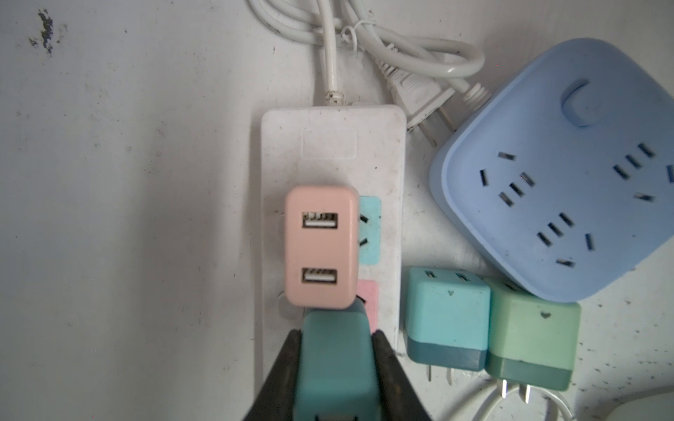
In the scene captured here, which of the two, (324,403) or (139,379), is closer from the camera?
(324,403)

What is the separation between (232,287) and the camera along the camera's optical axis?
172mm

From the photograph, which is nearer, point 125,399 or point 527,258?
point 527,258

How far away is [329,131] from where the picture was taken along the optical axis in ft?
0.404

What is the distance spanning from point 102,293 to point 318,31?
245mm

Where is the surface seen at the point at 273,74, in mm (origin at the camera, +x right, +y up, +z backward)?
(-40, 80, -155)

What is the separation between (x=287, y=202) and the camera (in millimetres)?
82

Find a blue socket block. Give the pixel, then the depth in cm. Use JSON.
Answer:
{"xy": [569, 174], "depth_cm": 11.0}

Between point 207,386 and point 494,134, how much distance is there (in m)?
0.248

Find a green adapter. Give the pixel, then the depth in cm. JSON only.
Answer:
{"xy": [533, 335], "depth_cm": 12.1}

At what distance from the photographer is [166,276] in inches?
7.03

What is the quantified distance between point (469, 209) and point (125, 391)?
28.5 centimetres

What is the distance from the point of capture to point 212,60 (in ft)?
0.526

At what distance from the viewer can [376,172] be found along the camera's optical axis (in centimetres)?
12.2

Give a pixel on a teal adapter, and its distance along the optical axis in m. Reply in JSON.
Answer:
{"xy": [447, 313], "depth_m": 0.127}

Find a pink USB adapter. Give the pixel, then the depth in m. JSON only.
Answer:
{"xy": [321, 247], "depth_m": 0.081}

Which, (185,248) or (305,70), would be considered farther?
(185,248)

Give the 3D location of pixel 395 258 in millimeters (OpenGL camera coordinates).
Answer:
(32, -26, -125)

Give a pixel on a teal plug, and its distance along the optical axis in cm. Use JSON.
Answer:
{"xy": [334, 365], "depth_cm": 7.2}

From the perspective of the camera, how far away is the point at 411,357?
13.3 centimetres

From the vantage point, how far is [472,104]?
12.4 centimetres

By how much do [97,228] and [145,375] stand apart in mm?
115
